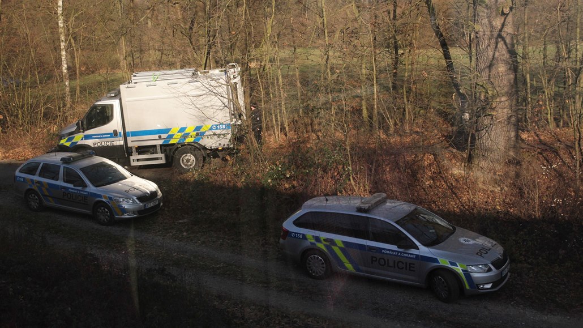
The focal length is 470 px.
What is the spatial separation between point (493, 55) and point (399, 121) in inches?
145

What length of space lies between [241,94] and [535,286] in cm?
1071

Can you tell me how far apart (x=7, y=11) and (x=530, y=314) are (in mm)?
25172

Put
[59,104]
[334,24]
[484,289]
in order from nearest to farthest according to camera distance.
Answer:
[484,289]
[334,24]
[59,104]

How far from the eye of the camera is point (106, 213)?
41.7ft

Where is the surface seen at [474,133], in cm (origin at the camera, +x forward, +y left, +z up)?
(1460, -569, 95)

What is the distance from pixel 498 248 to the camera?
9070mm

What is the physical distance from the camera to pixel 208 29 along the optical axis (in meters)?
16.9

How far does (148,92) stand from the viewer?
1614 centimetres

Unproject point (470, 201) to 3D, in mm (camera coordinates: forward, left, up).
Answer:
(13047, -4974, -1037)

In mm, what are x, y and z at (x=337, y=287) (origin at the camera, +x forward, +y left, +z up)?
(9227, -906, -2423)

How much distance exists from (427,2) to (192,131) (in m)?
9.04

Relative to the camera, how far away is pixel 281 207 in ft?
45.6

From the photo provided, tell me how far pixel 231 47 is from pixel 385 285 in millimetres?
10251

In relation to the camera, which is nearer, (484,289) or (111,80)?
(484,289)

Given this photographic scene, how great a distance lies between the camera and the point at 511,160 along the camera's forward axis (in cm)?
1443

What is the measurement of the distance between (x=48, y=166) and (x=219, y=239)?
18.1 ft

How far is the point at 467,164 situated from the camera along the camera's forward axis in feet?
47.5

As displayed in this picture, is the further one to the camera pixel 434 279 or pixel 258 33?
pixel 258 33

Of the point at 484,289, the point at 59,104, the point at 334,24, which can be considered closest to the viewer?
the point at 484,289

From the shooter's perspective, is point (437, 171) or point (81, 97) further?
point (81, 97)

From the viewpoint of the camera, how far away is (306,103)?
15.6 metres

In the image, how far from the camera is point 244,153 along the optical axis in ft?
53.0
